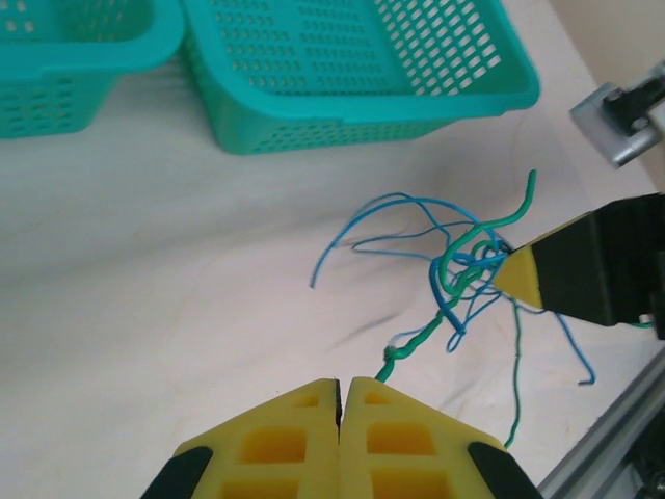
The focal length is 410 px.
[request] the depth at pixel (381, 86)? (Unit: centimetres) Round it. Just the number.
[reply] 38
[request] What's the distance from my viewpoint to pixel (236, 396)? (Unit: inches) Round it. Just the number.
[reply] 9
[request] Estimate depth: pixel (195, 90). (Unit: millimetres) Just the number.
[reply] 293
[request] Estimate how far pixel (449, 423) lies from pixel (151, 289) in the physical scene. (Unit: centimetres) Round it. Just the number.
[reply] 21
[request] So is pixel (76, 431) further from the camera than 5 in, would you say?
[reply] yes
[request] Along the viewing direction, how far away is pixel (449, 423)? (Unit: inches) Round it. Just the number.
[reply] 3
